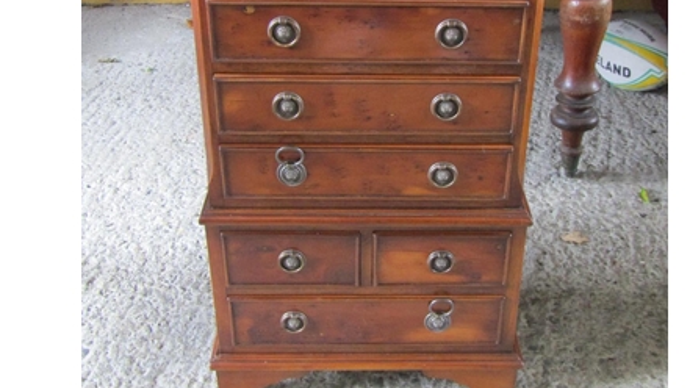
Between the rugby ball and the yew wood chest near (366, 99), what's closest to the camera?
The yew wood chest.

how about the point at (501, 290), is it farther than 0.7 metres from the camera
Yes or no?
Yes.

depth of the point at (463, 110)
1.59 metres.

How much is the distance from the rugby ball near (632, 55) to the yew wood chest near (366, 99)?
1.18 metres.

How far back from the lens is the point at (246, 385)?
1.75 metres.

